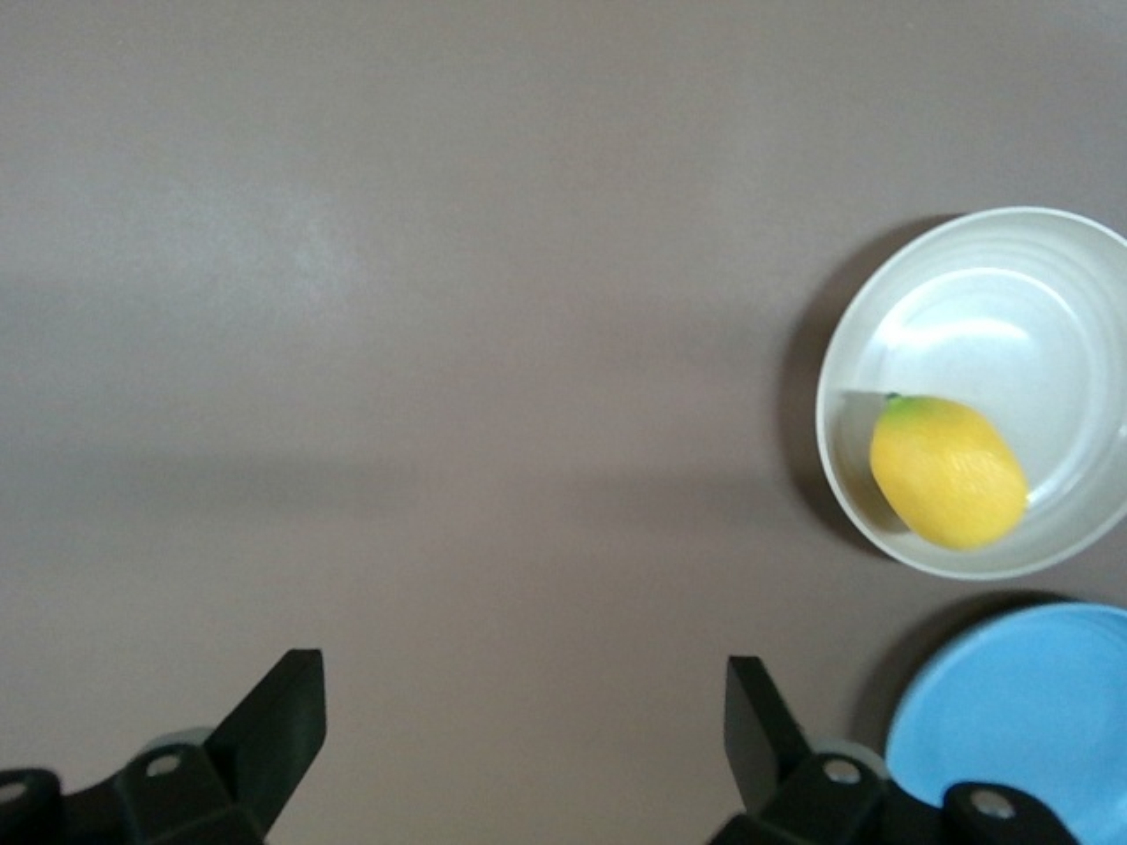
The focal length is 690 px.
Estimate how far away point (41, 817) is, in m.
0.10
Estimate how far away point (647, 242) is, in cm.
35.7
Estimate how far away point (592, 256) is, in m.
0.36
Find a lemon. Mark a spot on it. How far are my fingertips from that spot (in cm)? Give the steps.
Where the fingertips would meet: at (526, 688), depth ≈ 16.4 cm
Lemon: at (948, 474), depth ≈ 32.3 cm
Forward = object depth − fingertip depth = 32.3 − 16.4 = 15.9 cm
Right of the fingertips ≈ 19.1 cm
Down from the fingertips ≈ -4.1 cm
Total distance = √(forward² + right² + down²) = √(15.9² + 19.1² + (-4.1)²) = 25.2 cm
